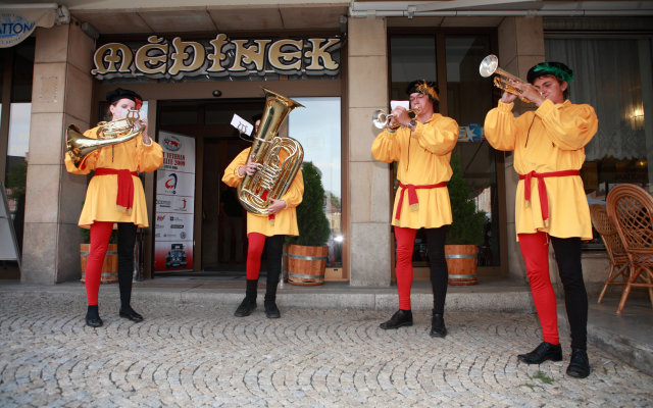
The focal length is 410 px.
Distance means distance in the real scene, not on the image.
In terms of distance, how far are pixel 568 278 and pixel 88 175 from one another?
6230mm

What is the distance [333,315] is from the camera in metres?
4.12

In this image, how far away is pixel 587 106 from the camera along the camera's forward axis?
2572 mm

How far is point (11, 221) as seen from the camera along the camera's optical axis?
5438mm

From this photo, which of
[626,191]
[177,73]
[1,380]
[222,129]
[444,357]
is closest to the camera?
[1,380]

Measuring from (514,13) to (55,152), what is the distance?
6.49 m

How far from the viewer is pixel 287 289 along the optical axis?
4.94 meters

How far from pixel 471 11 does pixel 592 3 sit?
1.51 metres

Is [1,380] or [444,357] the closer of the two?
[1,380]

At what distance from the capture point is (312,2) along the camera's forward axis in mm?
5609

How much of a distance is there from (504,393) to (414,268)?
375 centimetres

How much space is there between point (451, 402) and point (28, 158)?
6203 millimetres

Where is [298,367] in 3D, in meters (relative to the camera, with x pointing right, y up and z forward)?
(-0.17, -1.00, 2.51)

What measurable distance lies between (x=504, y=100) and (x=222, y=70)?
180 inches

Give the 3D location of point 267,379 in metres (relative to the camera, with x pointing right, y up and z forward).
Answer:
(-0.33, -0.99, 2.31)

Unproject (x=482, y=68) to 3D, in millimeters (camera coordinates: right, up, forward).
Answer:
(1011, 878, 2666)

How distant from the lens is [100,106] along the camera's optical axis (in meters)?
6.46

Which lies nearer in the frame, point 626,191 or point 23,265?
point 626,191

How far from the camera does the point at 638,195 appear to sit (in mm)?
3363

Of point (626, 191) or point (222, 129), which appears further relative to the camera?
point (222, 129)

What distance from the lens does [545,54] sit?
585 cm

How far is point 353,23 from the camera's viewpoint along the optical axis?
560cm

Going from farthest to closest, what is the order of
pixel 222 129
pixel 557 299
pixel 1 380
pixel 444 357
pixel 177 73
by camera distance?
pixel 222 129
pixel 177 73
pixel 557 299
pixel 444 357
pixel 1 380
